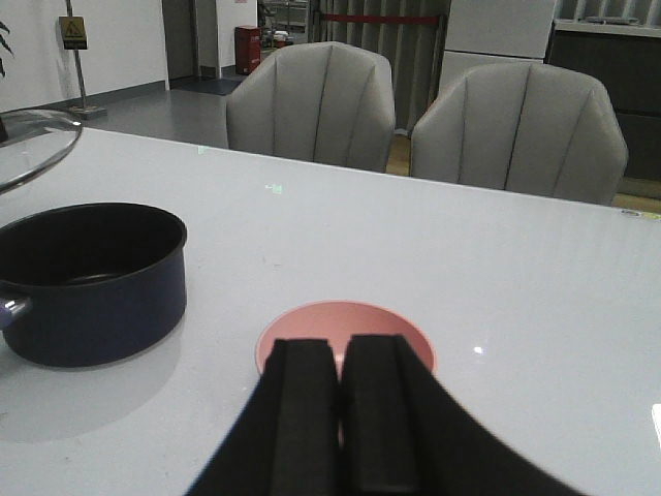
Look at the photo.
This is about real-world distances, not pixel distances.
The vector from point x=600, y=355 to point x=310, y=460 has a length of 486 mm.
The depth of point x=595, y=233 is 728 mm.
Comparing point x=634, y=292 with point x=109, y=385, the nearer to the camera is point x=109, y=385.
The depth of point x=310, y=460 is 73 mm.
